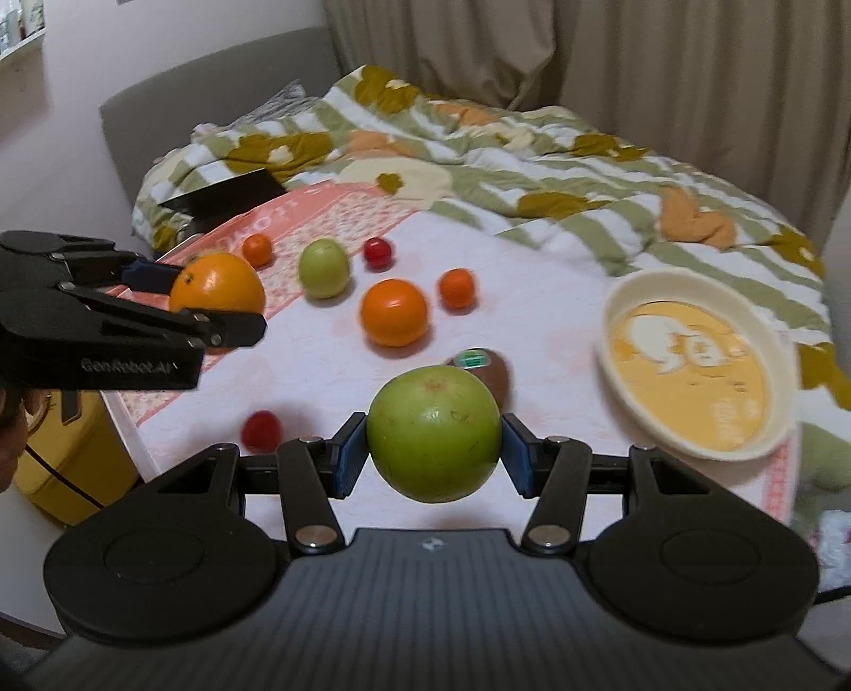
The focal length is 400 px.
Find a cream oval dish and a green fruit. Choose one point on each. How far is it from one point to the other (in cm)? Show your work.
Cream oval dish: pixel (705, 372), depth ≈ 28.0 cm
Green fruit: pixel (432, 423), depth ≈ 11.8 cm
Offset across the image ≈ 23.4 cm
Depth offset = 28.0 - 11.8 = 16.2 cm
Total distance = sqrt(offset across the image^2 + depth offset^2) = sqrt(23.4^2 + 16.2^2) = 28.5 cm
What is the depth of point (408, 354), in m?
0.322
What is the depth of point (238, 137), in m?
0.991
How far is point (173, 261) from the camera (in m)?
0.391
